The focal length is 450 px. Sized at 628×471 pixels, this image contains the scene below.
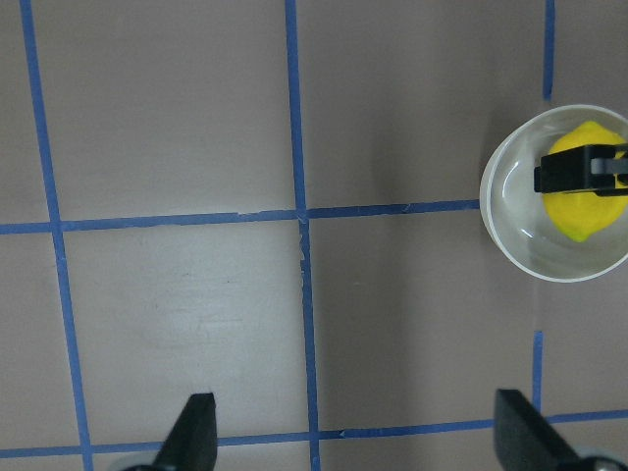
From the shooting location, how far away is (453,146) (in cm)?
44.3

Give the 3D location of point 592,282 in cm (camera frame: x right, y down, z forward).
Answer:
(28.6, 4.6, 47.1)

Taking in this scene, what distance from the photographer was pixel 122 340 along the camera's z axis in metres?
0.463

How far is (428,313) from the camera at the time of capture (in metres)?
0.469

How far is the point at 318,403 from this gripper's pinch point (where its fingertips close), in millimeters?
342

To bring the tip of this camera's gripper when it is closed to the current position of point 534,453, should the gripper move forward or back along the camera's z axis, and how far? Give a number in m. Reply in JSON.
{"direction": "back", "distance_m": 0.043}

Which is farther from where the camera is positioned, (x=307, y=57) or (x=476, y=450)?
(x=476, y=450)

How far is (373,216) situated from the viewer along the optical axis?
0.451 m

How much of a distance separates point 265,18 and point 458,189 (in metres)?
0.245

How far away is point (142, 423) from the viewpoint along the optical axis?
0.478m

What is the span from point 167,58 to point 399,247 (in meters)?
0.286

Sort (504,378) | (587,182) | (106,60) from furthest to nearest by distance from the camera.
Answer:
(504,378) → (106,60) → (587,182)

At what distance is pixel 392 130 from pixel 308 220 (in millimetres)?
119

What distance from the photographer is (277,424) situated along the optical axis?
0.483 meters

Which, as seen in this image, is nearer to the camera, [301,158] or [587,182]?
[587,182]

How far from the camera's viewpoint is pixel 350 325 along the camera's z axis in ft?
1.537

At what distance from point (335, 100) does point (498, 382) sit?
338 mm

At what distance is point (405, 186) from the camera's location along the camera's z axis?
1.469 feet

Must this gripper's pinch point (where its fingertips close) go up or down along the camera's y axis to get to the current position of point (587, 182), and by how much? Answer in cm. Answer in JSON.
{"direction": "up", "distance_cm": 9.6}

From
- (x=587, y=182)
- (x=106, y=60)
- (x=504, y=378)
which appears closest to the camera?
(x=587, y=182)

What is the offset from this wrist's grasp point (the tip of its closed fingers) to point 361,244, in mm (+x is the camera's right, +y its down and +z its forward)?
(33, -50, 295)

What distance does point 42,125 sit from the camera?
1.402 ft

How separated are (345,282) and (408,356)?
4.13 inches

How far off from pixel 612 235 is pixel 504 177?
108 mm

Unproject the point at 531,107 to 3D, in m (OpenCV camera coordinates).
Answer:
(0.208, -0.126, 0.440)

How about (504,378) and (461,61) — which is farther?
(504,378)

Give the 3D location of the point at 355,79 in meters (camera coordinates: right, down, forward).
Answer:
(0.037, -0.149, 0.430)
